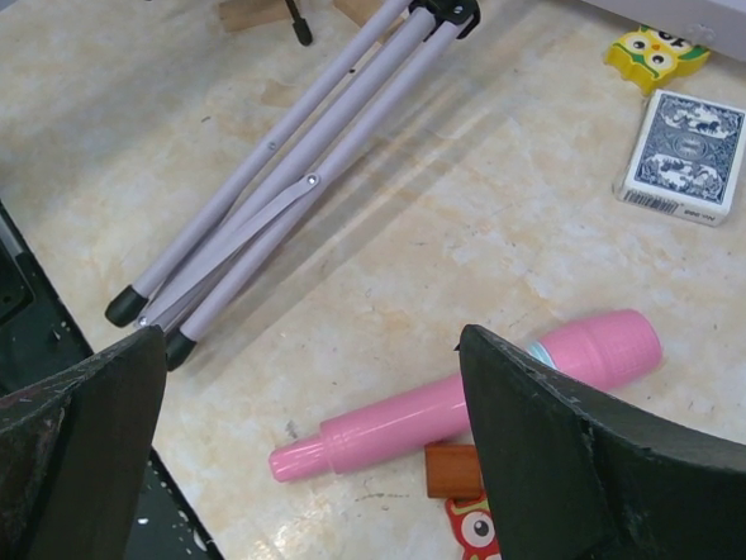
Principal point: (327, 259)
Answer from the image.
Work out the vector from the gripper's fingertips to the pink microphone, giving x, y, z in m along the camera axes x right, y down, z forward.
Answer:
(0.159, 0.030, 0.155)
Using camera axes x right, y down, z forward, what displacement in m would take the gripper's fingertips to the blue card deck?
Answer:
(0.242, -0.074, 0.217)
